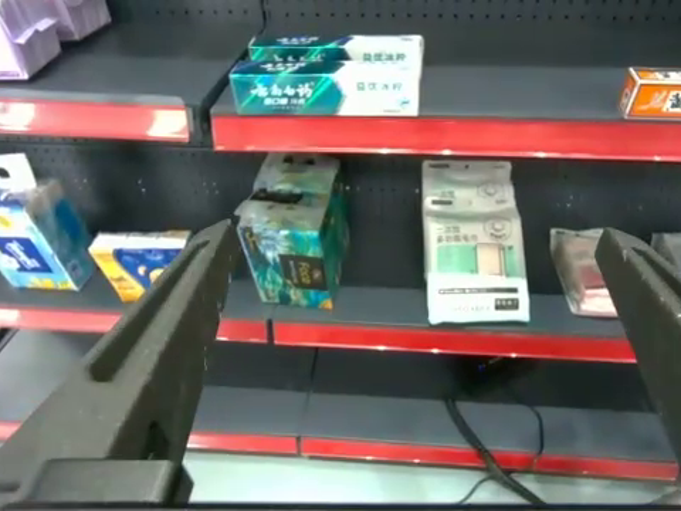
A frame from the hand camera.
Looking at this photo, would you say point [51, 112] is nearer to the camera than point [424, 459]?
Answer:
yep
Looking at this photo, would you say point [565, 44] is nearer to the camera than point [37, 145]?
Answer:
yep
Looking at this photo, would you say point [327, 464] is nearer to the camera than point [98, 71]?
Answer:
nope
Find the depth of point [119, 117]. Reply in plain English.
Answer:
It's 577 mm away.
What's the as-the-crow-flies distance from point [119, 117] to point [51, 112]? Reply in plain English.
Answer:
That's roughly 87 mm.
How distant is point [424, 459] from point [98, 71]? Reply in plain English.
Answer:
That's roughly 972 mm.
